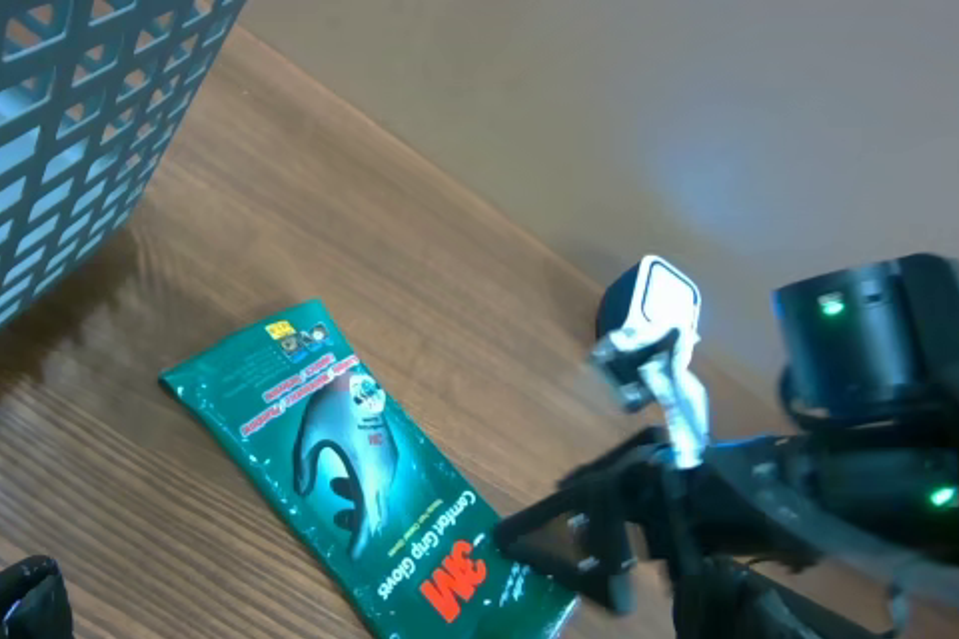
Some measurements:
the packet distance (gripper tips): 12.8 in
